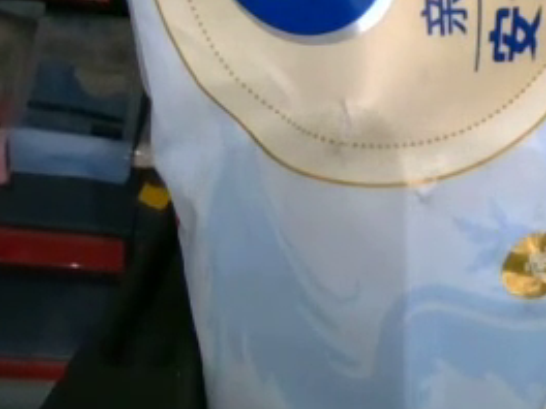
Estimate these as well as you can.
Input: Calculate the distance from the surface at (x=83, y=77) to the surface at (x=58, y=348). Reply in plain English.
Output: The distance is about 49.9 cm.
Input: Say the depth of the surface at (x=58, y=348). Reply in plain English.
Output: I'd estimate 106.2 cm.
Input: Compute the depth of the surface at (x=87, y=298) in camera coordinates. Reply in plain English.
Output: Looks like 109.0 cm.
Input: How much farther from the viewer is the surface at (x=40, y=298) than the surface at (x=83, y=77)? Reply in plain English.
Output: 35.2 cm farther.
